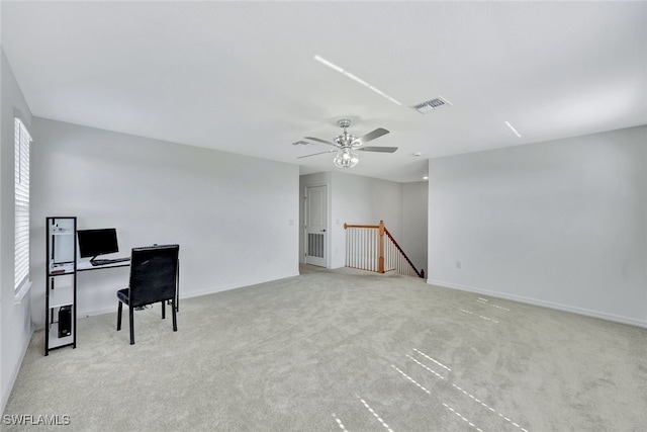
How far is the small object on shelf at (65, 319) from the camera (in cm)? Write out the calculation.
Edges: (64, 306), (64, 337)
True size: about 31.9 cm
Size in pixels = 337 - 306 = 31 px
Focal length: about 280 px
Distance = focal length * true size / size in pixels = 280 * 31.9 / 31 = 288.1 cm
